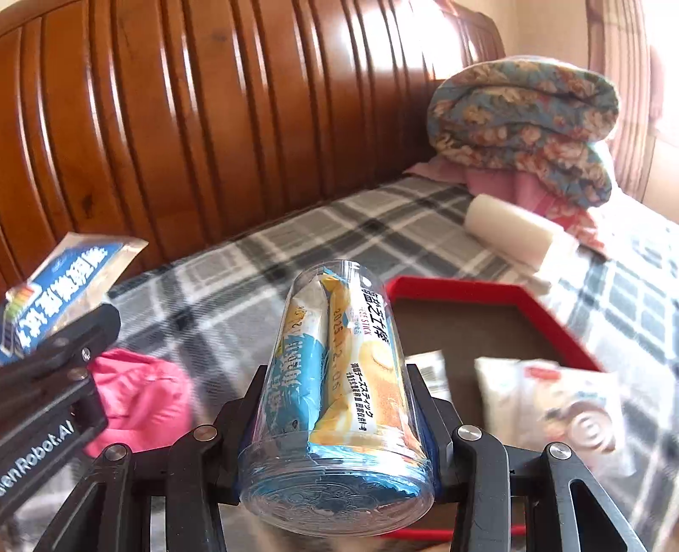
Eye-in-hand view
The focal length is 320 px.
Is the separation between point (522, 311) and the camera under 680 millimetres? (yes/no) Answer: yes
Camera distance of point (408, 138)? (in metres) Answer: 0.664 metres
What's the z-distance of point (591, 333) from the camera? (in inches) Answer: 11.7 inches
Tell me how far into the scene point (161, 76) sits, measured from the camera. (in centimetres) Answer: 30.9 centimetres
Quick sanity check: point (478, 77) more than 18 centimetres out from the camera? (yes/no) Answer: yes
